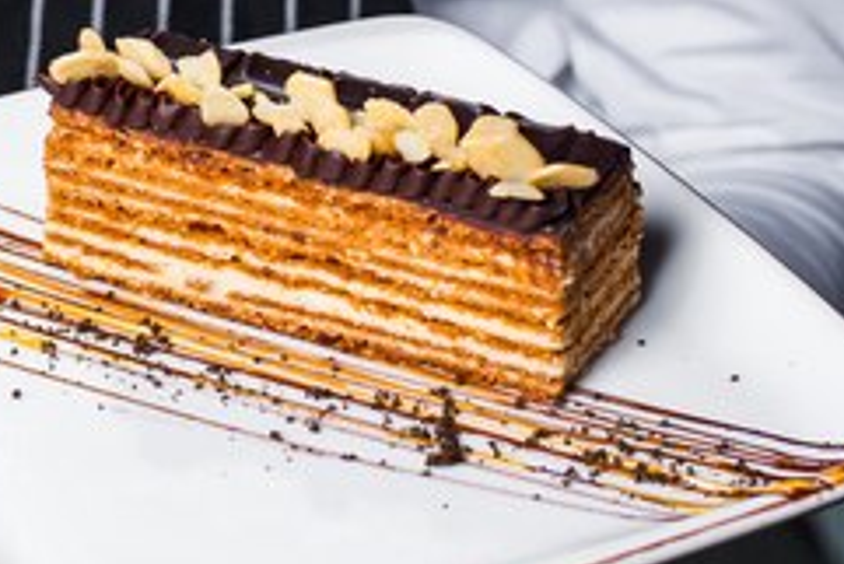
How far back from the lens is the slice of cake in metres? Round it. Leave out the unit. 1.2
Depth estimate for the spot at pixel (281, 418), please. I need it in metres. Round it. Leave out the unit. 1.2
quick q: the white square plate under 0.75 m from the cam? Nope.
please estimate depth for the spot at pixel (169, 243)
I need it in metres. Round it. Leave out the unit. 1.2
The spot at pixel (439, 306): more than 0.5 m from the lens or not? Yep.
